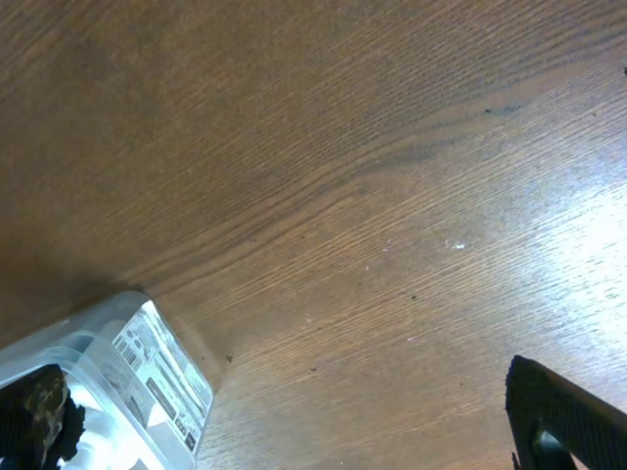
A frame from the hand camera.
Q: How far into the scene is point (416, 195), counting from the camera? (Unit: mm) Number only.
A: 265
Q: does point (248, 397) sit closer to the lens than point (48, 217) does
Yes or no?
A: No.
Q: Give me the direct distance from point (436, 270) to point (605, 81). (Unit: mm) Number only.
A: 136
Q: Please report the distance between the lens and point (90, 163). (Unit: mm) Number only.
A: 266
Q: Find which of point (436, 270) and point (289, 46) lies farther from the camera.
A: point (436, 270)
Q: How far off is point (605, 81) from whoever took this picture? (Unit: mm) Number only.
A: 241
